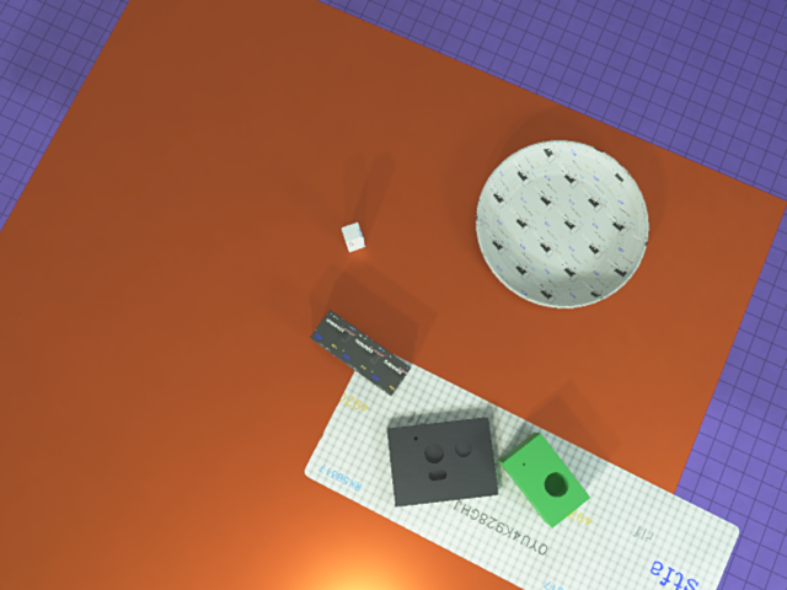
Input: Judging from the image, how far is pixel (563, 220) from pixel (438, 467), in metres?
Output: 0.446
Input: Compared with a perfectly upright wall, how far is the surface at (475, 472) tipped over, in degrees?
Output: 90
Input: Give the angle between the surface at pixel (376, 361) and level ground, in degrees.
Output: 0
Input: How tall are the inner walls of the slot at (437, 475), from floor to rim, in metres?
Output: 0.009
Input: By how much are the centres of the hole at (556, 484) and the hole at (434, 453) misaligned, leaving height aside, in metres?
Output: 0.184
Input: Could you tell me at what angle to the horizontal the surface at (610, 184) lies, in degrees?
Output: 25
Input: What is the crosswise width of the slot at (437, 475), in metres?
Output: 0.015
